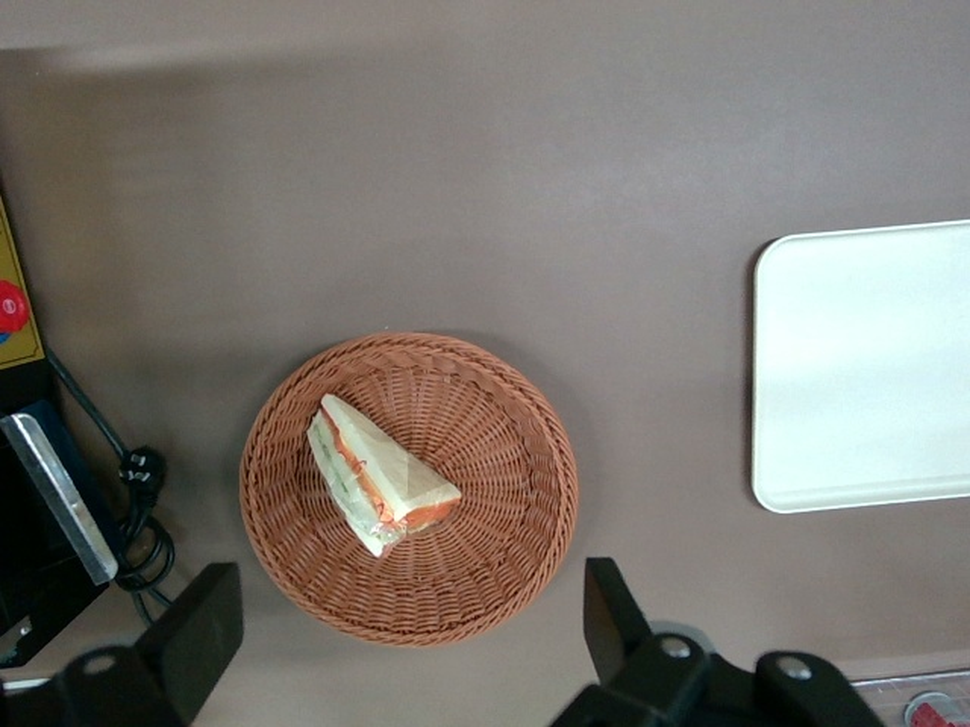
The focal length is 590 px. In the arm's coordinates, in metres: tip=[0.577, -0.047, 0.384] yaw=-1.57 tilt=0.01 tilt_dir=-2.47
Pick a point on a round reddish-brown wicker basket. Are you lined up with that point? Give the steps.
Round reddish-brown wicker basket: pixel (452, 402)
Spot straight below the gripper: (468, 365)
Gap right in the picture ≈ -0.016 m
Gap up in the picture ≈ -0.039 m
Picture right, in the arm's axes = (cos(yaw), sin(yaw)) = (cos(-1.57), sin(-1.57)) = (0.001, -1.000)
Picture up, in the arm's axes = (-sin(yaw), cos(yaw)) = (1.000, 0.001)
Move = gap right * picture right + gap up * picture up = -0.016 * (0.001, -1.000) + (-0.039) * (1.000, 0.001) = (-0.039, 0.016) m
New position = tip + move = (0.577, -0.047) + (-0.039, 0.016) = (0.538, -0.031) m
Length of the move = sqrt((-0.039)^2 + 0.016^2) = 0.042 m
Lined up (within 0.02 m)? 0.042 >= 0.02, so no
